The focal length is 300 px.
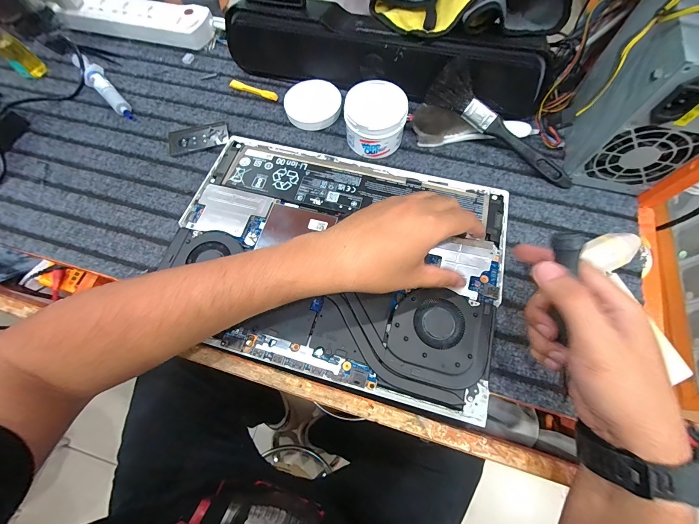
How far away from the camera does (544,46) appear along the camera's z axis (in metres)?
0.351

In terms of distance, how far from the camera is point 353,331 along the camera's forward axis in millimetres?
286

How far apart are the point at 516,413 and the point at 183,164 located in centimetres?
51.1

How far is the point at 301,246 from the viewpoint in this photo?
0.748 feet

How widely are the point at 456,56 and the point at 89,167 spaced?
0.495m

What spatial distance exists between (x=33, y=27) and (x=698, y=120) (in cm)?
98.4

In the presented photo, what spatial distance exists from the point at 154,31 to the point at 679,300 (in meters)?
1.276

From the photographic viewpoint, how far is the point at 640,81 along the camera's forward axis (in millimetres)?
270

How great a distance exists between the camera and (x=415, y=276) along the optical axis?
243mm

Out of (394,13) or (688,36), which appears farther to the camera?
(394,13)

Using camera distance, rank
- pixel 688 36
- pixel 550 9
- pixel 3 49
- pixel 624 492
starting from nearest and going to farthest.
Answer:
pixel 624 492 < pixel 688 36 < pixel 550 9 < pixel 3 49

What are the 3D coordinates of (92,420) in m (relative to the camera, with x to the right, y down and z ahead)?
(-0.879, 0.540, 1.009)

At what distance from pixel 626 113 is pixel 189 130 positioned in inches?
19.97

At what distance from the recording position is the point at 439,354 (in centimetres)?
27.6

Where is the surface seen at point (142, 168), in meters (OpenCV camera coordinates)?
(-0.278, -0.126, 0.398)

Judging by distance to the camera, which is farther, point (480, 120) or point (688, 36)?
point (480, 120)

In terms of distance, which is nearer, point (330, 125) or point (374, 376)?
point (374, 376)

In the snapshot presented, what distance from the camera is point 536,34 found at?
344 millimetres

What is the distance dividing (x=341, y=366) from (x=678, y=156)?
39.5cm

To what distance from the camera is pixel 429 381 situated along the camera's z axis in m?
0.269

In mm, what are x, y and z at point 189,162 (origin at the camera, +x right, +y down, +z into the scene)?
(-215, -134, 399)

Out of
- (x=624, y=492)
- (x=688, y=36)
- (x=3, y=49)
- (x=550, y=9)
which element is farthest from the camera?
(x=3, y=49)

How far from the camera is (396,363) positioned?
275 millimetres
